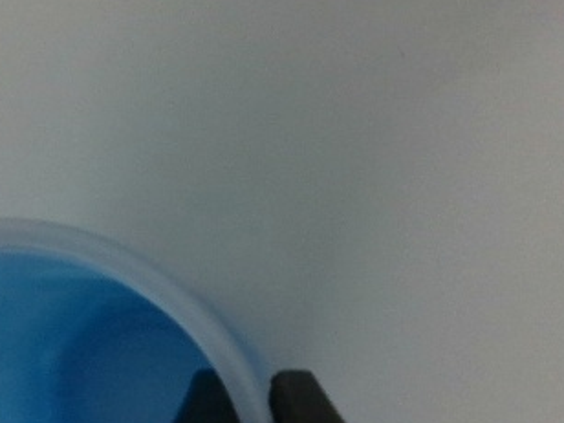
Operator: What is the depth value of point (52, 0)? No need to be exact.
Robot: 177 millimeters.
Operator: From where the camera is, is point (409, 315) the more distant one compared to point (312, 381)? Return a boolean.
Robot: True
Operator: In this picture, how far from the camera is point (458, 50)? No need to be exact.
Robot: 175 millimeters.
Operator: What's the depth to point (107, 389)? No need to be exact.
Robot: 170 millimeters.
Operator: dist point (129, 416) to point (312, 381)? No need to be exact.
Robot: 66 millimeters.
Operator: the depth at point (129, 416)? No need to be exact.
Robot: 169 millimeters.
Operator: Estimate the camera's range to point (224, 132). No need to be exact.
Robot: 175 millimeters.
